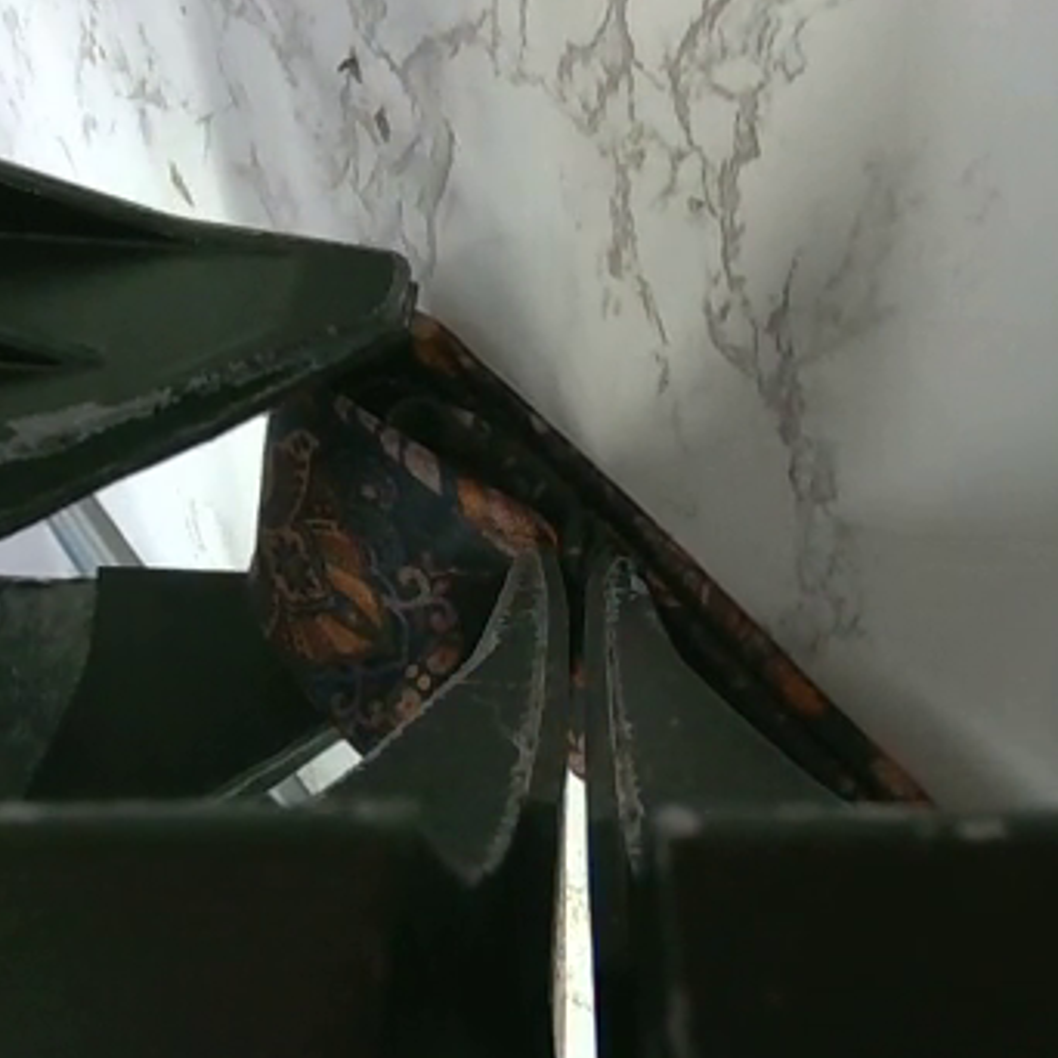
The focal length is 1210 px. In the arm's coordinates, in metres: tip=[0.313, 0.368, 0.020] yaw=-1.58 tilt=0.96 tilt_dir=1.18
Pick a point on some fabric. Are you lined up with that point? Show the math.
Fabric: at (409, 471)
Going straight down, the gripper lands at: (639, 561)
Error right in the image ≈ -0.020 m
Error up in the image ≈ 0.011 m
Image right, in the arm's axes = (cos(yaw), sin(yaw)) = (cos(-1.58), sin(-1.58)) = (-0.009, -1.000)
Image up, in the arm's axes = (-sin(yaw), cos(yaw)) = (1.000, -0.009)
Move = error right × image right + error up × image up = -0.020 × (-0.009, -1.000) + 0.011 × (1.000, -0.009) = (0.011, 0.020) m
New position = tip + move = (0.313, 0.368) + (0.011, 0.020) = (0.324, 0.388) m
Length of the move = √(0.011² + 0.020²) = 0.023 m
Lined up (within 0.02 m)? 0.023 ≥ 0.02, so no
